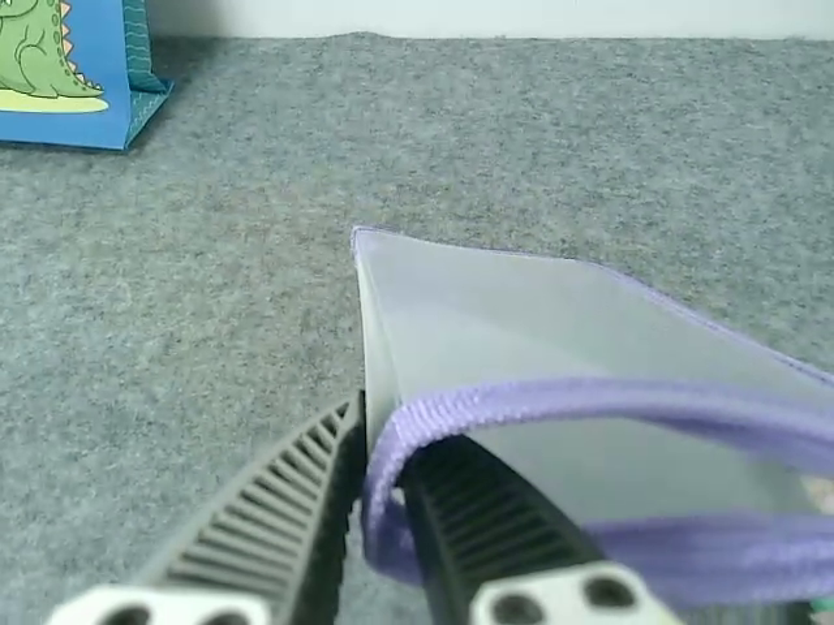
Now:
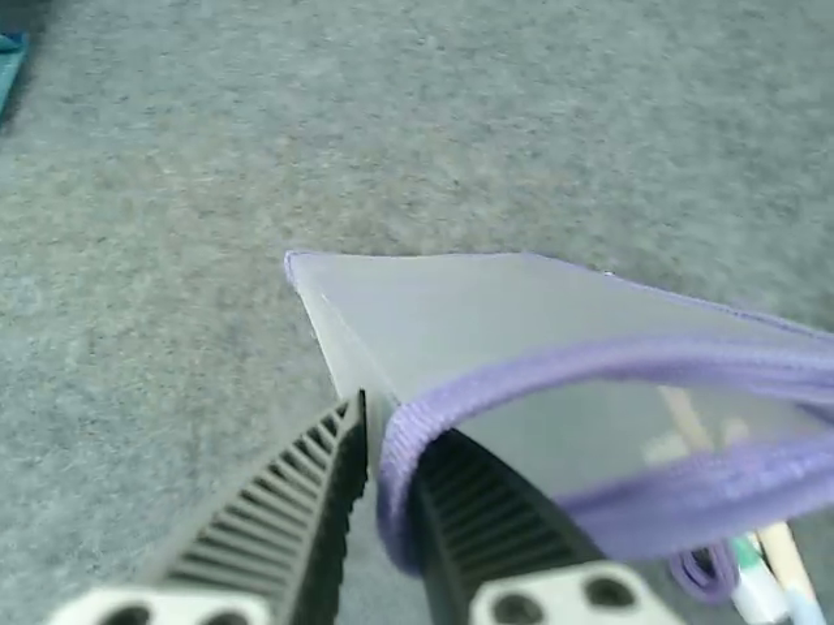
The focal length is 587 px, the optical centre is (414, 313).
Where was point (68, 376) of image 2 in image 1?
[136, 374]
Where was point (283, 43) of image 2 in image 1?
[403, 109]
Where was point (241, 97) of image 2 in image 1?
[357, 147]
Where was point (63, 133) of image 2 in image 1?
[186, 161]
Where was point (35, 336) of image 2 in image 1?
[115, 332]
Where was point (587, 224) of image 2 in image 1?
[707, 295]
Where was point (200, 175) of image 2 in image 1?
[305, 208]
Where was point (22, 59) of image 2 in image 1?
[164, 101]
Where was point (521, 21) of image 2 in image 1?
[638, 109]
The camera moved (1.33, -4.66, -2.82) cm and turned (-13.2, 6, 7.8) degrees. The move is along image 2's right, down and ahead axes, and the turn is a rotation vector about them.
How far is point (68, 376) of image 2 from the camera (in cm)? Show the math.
Same point in image 1: (136, 374)
Lens distortion: small
With the camera's turn undone = (136, 374) rotated by (13.2, -6, -7.8) degrees = (60, 282)
Shift in y = 282 - 376 = -94 px
Pixels from centre = 282 - 313 = -31 px
Depth = (focal length × move down - pixels from centre × move ahead) / shift = (587 × (-4.66) - (-31) × (-2.82)) / (-94) = (-2735.42 - 87.42) / (-94) = -2822.84 / (-94) = 30.0 cm
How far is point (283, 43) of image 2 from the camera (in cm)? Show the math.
Same point in image 1: (403, 109)
Lens distortion: small
With the camera's turn undone = (403, 109) rotated by (13.2, -6, -7.8) degrees = (295, -53)
Shift in y = -53 - 43 = -96 px
Pixels from centre = -53 - 313 = -366 px
Depth = (focal length × move down - pixels from centre × move ahead) / shift = (587 × (-4.66) - (-366) × (-2.82)) / (-96) = (-2735.42 - 1032.12) / (-96) = -3767.54 / (-96) = 39.2 cm
